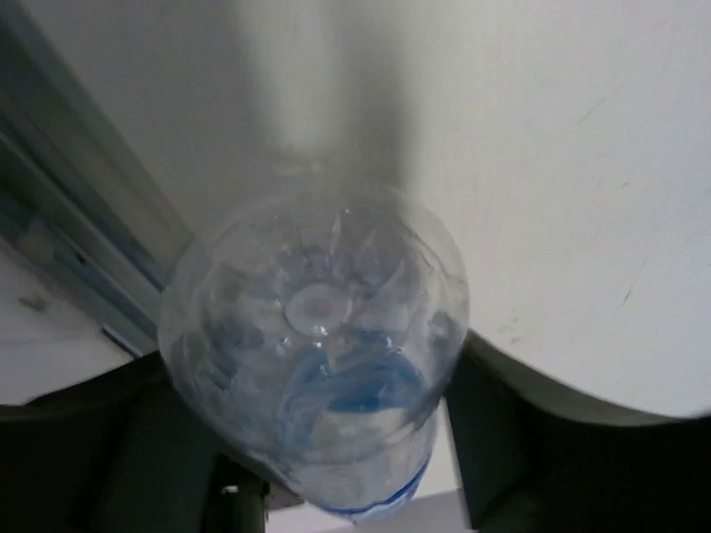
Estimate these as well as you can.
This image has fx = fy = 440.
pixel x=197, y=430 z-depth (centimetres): 10.3
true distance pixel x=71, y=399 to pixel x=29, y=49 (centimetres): 6.7
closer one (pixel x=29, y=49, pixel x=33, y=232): pixel x=29, y=49
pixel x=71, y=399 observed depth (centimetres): 7.4
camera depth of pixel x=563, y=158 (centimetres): 12.5
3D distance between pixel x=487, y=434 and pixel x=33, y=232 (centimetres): 12.4
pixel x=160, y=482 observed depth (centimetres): 8.4
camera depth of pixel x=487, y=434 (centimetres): 8.6
